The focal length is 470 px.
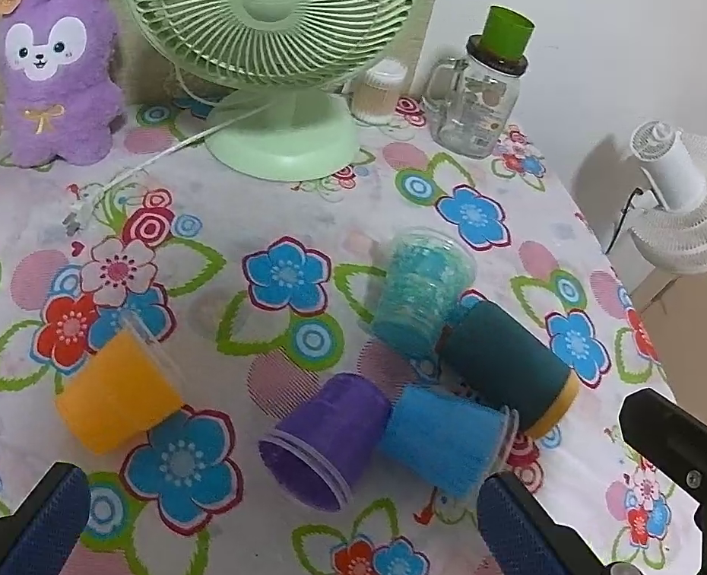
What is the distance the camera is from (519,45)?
1.449 feet

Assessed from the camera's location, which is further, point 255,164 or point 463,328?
point 255,164

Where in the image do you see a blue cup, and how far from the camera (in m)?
[445,438], 0.283 m

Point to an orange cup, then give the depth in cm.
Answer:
(117, 401), 25.6 cm

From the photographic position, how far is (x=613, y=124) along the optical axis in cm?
77.7

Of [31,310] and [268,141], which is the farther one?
[268,141]

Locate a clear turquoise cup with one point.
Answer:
(416, 290)

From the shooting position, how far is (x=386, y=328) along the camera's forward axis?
354 millimetres

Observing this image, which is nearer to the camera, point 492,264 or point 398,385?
point 398,385

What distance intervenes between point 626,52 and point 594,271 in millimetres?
454

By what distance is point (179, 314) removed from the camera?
357 millimetres

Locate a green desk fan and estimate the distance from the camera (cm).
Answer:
(276, 7), 27.2 cm

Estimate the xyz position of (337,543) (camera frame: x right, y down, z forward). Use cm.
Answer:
(-0.6, 17.2, 28.3)

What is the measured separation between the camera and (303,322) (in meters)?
0.376

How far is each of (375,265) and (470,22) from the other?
15.34 inches

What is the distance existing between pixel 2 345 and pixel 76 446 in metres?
0.116

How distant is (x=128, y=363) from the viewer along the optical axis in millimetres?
261

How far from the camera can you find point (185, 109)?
51.3cm

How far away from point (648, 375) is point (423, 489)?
0.298 metres

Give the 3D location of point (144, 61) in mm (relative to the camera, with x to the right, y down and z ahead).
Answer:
(-234, -274, 466)

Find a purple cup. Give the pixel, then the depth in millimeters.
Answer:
(324,442), 255 millimeters

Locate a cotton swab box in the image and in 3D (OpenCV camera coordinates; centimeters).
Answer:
(378,90), at (3.6, -23.2, 52.0)

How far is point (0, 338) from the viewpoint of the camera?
306 millimetres
